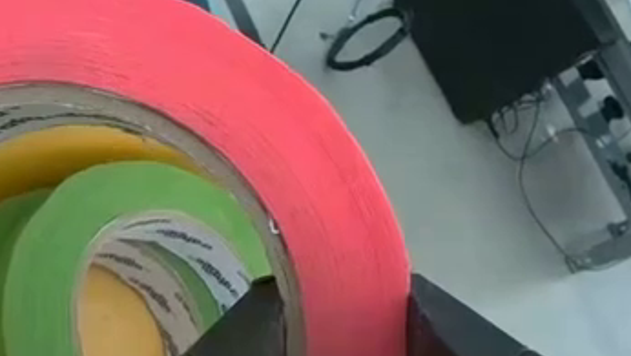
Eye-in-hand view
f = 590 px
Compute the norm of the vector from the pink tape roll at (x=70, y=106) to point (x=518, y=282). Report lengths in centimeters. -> The distance is about 211.7 centimeters.
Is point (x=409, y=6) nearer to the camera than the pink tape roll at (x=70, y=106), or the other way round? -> The pink tape roll at (x=70, y=106), I think.
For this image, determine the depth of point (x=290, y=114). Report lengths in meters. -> About 0.099 meters from the camera.
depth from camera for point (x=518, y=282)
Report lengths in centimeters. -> Point (x=518, y=282) sits about 205.2 centimeters away.
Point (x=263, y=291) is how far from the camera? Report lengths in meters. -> 0.095 meters.
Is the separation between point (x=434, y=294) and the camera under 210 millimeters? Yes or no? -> yes
